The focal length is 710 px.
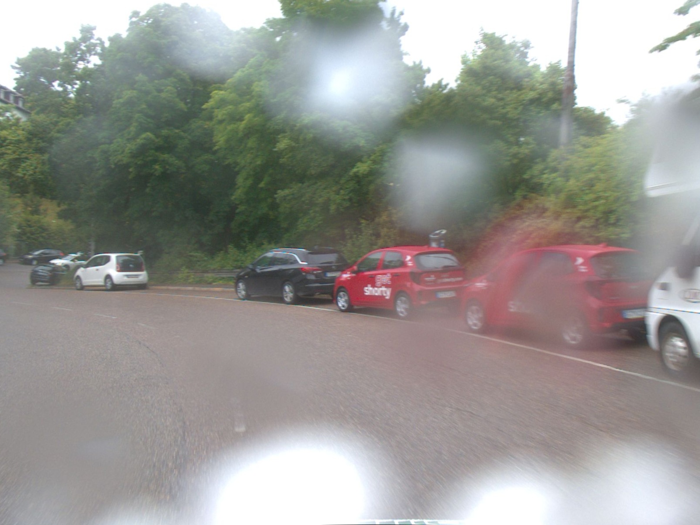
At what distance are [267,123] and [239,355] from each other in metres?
17.6

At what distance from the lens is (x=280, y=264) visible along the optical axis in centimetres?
2011

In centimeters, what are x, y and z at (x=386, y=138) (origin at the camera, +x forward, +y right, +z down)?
(2678, 140, -447)

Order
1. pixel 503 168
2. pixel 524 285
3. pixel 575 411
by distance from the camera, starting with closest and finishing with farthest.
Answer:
pixel 575 411 < pixel 524 285 < pixel 503 168

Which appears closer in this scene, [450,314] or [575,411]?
[575,411]

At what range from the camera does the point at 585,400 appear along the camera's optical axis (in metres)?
7.08

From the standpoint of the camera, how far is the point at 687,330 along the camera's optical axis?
308 inches

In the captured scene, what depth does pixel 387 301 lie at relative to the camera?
50.6 ft

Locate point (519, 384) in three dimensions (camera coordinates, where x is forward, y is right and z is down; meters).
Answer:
(8.01, 1.93, 1.33)

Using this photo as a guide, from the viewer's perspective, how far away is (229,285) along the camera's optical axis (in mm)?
26739

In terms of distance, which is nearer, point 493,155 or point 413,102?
point 493,155

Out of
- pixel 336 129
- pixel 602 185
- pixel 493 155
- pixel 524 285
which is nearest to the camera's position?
pixel 524 285

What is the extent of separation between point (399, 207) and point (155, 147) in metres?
12.4

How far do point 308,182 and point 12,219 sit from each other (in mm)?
46191

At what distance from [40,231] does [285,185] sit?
48215 millimetres

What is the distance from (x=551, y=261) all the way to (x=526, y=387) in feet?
12.0

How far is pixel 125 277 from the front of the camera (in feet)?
94.6

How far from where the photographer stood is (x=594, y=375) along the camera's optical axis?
326 inches

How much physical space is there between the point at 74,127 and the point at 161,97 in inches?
189

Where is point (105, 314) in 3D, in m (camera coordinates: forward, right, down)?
(18.13, -6.19, 1.25)

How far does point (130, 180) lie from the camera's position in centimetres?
3834

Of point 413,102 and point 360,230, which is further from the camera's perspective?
point 360,230

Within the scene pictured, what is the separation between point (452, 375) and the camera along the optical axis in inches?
343
